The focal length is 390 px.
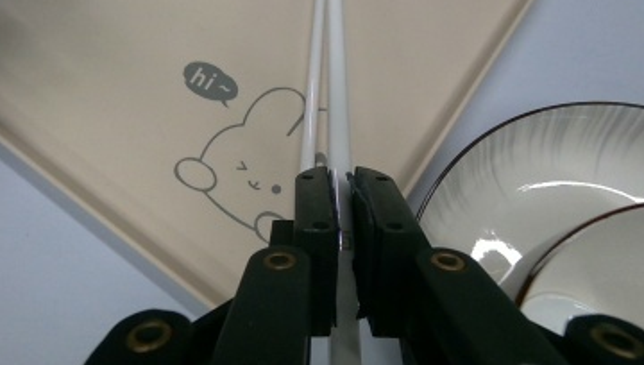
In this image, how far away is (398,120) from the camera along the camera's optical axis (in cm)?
19.4

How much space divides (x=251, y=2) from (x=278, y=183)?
108mm

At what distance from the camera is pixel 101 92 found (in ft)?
0.638

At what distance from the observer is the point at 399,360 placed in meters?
0.159

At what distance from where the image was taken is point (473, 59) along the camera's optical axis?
0.209m

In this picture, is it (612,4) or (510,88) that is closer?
(510,88)

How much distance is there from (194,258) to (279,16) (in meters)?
0.136

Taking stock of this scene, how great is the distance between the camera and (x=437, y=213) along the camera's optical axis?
0.517 feet

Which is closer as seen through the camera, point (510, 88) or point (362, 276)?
point (362, 276)

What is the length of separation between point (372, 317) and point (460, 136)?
13.9 centimetres

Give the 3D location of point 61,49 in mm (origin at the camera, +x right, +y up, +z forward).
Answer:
(-140, 72, 202)

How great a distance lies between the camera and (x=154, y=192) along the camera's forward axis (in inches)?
7.00

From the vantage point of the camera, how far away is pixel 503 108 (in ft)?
0.667

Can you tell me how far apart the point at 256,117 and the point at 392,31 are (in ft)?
0.290

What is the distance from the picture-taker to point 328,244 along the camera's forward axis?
3.11 inches

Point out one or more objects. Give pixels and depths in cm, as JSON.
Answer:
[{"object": "bunny drawing", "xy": [242, 163], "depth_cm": 18.4}, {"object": "bowl", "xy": [635, 258], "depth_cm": 17.3}]

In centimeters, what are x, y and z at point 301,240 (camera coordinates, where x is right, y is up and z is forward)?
(-0.4, -1.2, 7.9)

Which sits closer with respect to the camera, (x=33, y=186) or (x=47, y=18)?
(x=33, y=186)
